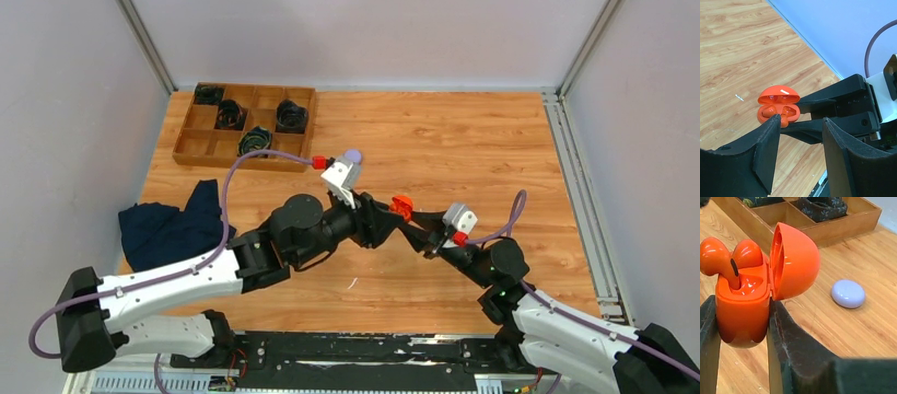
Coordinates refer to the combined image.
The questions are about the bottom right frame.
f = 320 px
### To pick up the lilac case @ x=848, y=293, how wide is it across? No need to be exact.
5 cm

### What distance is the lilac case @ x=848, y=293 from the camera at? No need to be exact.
45 cm

